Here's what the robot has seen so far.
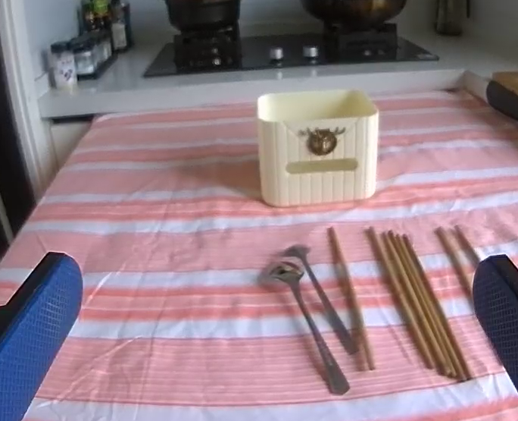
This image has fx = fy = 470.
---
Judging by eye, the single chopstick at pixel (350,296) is forty-eight centimetres from the camera.
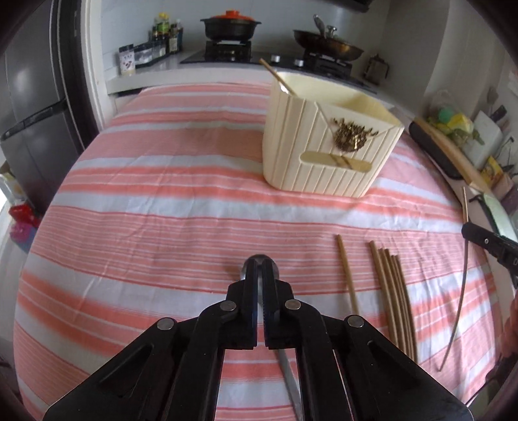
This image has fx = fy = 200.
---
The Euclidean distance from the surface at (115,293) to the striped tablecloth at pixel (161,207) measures eleven centimetres.
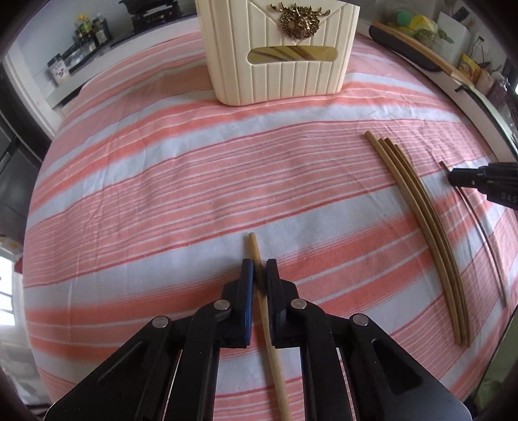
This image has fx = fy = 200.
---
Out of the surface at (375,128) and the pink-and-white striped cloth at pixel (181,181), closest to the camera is the pink-and-white striped cloth at pixel (181,181).
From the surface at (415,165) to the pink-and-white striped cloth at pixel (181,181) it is twenty-three centimetres.
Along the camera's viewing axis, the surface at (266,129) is seventeen centimetres out.
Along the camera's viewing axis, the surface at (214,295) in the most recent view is twelve centimetres out.
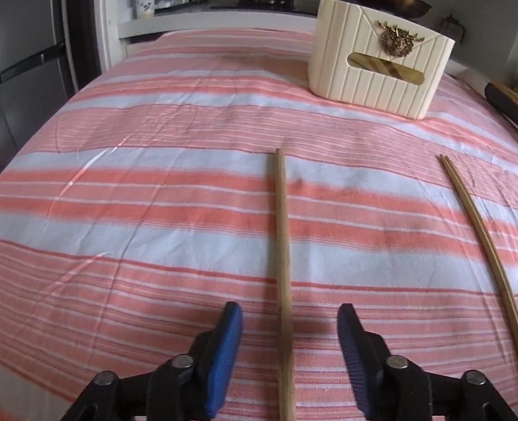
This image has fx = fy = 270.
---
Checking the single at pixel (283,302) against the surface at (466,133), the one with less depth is the single at pixel (283,302).
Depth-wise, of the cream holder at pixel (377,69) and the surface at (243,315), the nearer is the surface at (243,315).
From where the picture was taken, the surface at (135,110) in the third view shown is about twenty centimetres away.
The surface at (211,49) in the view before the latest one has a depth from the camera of thirteen centimetres.
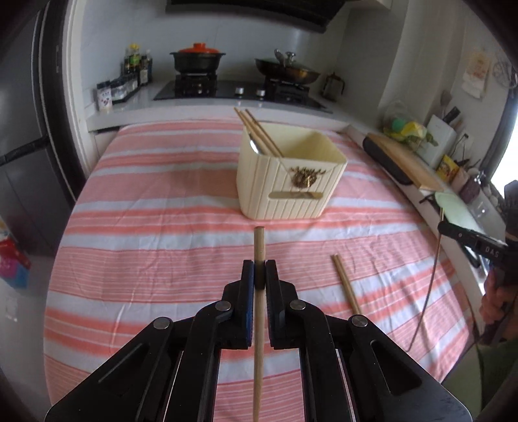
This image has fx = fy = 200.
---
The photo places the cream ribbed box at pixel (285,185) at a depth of thirty centimetres.
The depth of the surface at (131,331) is eighteen centimetres.
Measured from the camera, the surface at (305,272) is twenty-nine centimetres away.
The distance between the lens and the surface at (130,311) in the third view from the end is eleven centimetres.
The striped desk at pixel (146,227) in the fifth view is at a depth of twenty-nine centimetres.
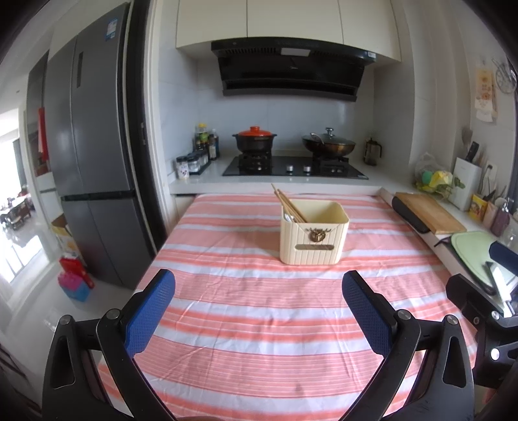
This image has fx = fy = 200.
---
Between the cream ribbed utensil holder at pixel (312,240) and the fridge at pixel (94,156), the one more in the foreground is the cream ribbed utensil holder.
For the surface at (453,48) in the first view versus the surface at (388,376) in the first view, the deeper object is the surface at (453,48) in the first view.
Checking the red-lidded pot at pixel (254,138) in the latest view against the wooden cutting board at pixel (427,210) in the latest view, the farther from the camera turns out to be the red-lidded pot.
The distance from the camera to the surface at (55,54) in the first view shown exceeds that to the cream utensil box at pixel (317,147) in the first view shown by forty centimetres.
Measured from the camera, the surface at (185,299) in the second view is sixteen centimetres away.
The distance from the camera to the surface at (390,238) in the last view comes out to fifty-six centimetres.
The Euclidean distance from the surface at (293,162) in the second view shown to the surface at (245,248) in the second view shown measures eleven centimetres.
